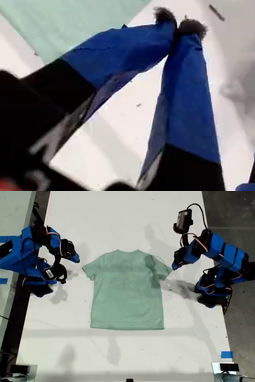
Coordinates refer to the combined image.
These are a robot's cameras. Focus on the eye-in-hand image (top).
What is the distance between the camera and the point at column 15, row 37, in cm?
38.0 cm from the camera.
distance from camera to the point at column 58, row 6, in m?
Maybe 0.333 m.
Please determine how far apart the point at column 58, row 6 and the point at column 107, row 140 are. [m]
I'd say 0.134 m.
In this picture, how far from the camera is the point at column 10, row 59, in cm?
Depth: 39.8 cm.
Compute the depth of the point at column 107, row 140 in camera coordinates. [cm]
Approximately 38.6 cm.
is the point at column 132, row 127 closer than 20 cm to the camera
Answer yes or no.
No
